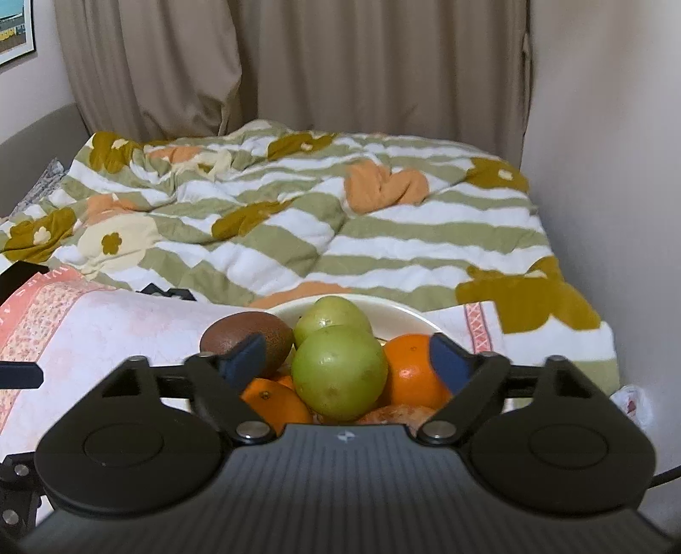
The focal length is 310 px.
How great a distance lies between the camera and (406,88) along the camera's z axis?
1.095 meters

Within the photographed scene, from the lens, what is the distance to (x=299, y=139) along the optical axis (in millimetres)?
1081

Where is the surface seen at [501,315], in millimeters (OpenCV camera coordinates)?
(207, 70, 380)

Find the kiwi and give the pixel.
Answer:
[247, 337]

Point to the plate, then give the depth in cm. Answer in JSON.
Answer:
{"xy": [396, 313], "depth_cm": 23.6}

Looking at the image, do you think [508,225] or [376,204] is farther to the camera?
[376,204]

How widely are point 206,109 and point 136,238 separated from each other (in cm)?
78.1

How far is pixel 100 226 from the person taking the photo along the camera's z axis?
2.240 feet

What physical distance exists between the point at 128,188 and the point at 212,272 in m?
0.619

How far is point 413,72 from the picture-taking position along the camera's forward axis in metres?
1.043

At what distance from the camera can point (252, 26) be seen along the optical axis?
37.42 inches

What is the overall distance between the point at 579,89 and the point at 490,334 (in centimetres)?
79.7

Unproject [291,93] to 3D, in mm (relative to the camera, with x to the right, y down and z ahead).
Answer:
(-218, -697, 1171)

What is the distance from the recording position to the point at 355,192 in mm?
733

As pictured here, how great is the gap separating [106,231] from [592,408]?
934mm

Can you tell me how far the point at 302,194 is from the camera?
784 mm

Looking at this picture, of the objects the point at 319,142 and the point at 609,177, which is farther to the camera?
the point at 319,142

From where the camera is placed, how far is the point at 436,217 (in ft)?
2.281

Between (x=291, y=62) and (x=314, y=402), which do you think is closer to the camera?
(x=314, y=402)

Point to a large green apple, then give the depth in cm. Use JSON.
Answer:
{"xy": [339, 371], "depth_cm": 15.1}
